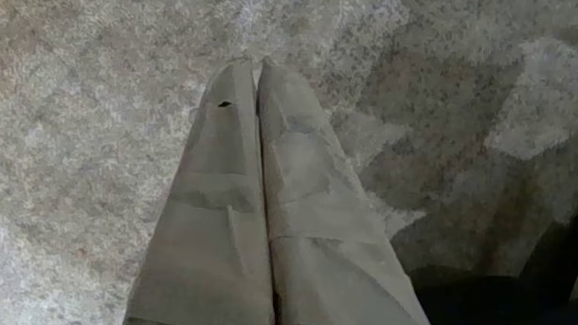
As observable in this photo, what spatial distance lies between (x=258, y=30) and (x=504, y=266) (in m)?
0.30

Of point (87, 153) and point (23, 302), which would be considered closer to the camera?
point (87, 153)

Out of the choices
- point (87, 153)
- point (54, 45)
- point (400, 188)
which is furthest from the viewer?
point (400, 188)

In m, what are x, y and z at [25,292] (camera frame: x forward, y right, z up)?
(0.539, -0.240, -0.119)

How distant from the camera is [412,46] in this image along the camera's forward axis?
47.6cm

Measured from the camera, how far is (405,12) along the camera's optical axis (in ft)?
1.52

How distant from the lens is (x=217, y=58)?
46.4 centimetres

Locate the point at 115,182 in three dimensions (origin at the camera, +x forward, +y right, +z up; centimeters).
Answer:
(50.0, -14.6, -1.7)

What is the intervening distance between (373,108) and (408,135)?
3.7 cm

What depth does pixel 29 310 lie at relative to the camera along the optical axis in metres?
0.55

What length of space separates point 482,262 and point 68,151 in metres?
0.37

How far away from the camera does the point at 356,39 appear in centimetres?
47.0

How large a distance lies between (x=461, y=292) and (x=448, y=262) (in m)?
0.03

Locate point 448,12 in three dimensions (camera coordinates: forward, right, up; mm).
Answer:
(468, 116, 112)

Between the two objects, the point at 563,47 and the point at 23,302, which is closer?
the point at 563,47

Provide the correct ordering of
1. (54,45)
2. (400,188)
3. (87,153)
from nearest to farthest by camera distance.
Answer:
1. (54,45)
2. (87,153)
3. (400,188)

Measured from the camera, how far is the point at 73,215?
0.51 meters

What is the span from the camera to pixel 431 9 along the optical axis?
466mm

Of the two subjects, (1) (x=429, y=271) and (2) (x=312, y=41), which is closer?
(2) (x=312, y=41)

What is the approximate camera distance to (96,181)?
1.634 ft

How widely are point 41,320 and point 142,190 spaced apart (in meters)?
0.17

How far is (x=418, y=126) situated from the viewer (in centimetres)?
50.5

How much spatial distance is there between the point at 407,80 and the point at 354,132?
0.06 metres
